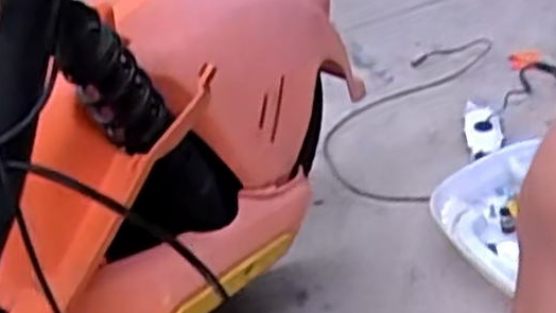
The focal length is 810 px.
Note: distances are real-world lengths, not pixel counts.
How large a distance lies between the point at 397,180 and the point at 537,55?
0.469 m

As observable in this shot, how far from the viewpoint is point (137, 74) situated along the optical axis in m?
0.573

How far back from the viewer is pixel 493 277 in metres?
0.915

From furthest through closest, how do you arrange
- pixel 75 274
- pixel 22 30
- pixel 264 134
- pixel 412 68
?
pixel 412 68
pixel 264 134
pixel 75 274
pixel 22 30

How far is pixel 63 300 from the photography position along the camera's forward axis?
24.09 inches

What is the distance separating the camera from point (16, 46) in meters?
0.518

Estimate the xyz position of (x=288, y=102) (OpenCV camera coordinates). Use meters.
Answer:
(0.011, -0.050, 0.759)

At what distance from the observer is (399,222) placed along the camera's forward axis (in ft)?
3.561

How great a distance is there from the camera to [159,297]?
0.673 m

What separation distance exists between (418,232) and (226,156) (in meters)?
0.430

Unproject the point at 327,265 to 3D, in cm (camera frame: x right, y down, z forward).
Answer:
(6.2, 13.5, 101.4)

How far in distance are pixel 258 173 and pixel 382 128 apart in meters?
0.609

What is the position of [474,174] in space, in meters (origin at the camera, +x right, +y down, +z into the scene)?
(0.263, 0.025, 1.066)

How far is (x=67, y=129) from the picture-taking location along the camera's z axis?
57.3 cm

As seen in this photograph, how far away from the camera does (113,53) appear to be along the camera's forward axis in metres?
0.542

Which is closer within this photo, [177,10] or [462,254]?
[177,10]

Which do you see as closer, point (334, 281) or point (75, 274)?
point (75, 274)

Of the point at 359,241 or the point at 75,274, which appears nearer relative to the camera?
the point at 75,274

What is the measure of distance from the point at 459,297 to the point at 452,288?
0.022 metres

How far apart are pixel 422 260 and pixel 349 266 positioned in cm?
9.1

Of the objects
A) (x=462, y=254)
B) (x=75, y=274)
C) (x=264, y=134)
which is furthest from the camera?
(x=462, y=254)

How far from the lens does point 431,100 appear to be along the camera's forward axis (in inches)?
54.25

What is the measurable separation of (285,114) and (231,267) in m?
0.148
